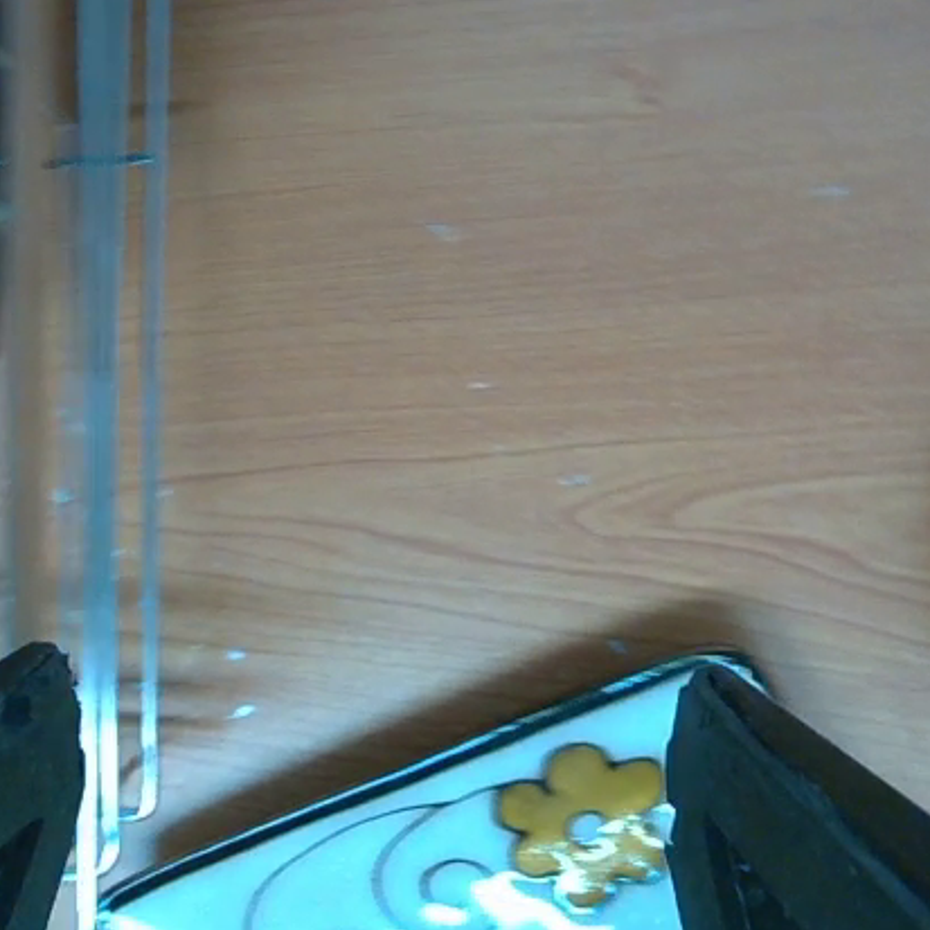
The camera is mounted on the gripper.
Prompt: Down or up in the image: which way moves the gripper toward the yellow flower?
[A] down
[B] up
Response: A

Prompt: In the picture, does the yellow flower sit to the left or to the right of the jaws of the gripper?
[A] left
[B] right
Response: B

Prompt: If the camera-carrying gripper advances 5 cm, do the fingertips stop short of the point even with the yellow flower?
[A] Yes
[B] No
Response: A

